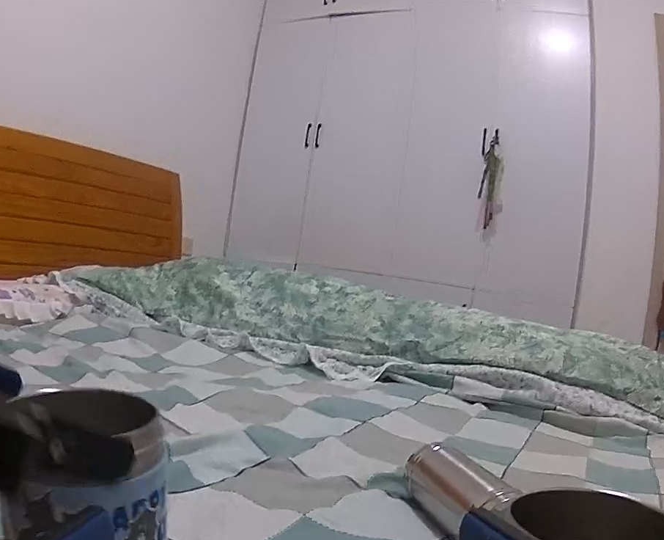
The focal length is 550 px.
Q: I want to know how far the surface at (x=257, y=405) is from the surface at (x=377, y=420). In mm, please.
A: The surface at (x=257, y=405) and the surface at (x=377, y=420) sit about 163 millimetres from each other.
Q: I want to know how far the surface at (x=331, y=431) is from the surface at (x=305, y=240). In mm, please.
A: The surface at (x=331, y=431) and the surface at (x=305, y=240) sit about 1946 millimetres from each other.
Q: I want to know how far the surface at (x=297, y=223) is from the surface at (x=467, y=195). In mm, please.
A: The surface at (x=297, y=223) and the surface at (x=467, y=195) sit about 808 millimetres from each other.
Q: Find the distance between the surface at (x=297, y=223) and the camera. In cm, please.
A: From where the picture was taken, the surface at (x=297, y=223) is about 258.1 centimetres away.
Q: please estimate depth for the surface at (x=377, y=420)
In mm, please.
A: The depth of the surface at (x=377, y=420) is 708 millimetres.
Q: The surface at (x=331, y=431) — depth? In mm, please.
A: Relative to the camera, the surface at (x=331, y=431) sits at a depth of 636 millimetres.
